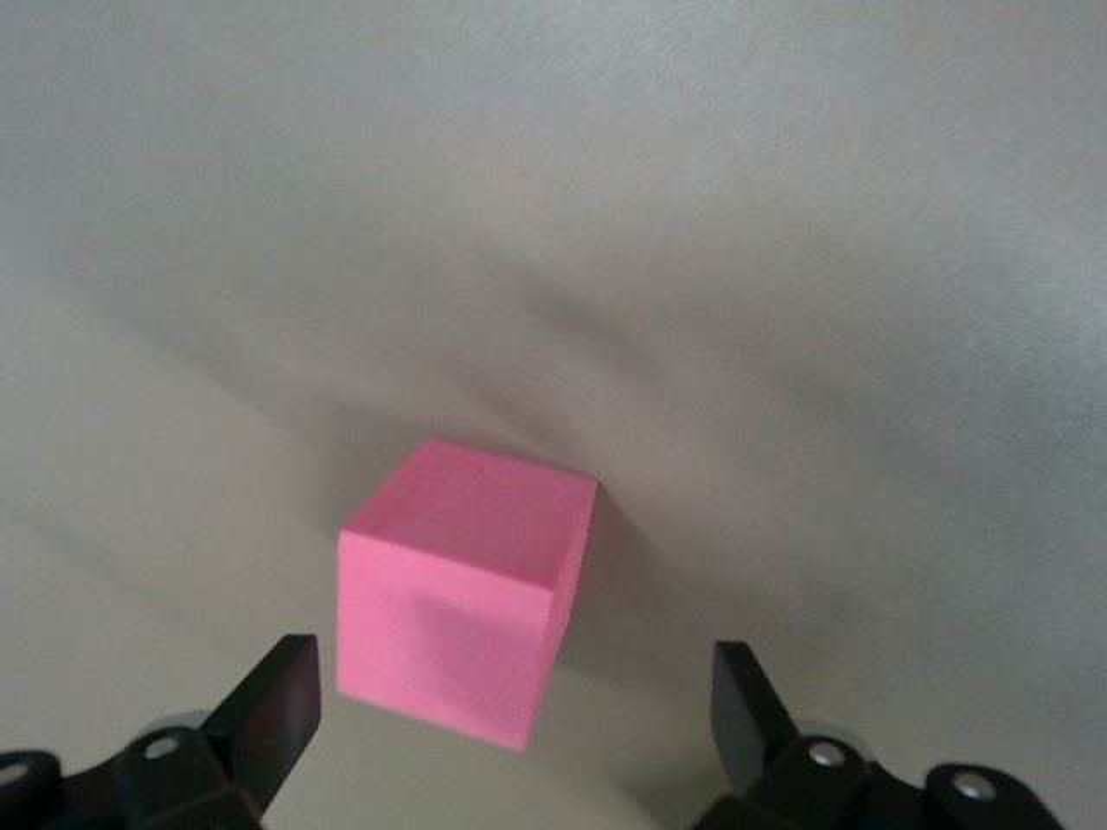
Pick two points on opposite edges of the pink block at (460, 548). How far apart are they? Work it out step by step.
Physical size ≈ 8.2 cm
Endpoints: (419, 717), (485, 452)
Size in the image = √((485 - 419)² + (717 - 452)²) = 273 px
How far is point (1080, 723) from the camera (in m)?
0.21
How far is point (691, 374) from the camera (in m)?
0.20
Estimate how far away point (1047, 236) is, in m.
0.16
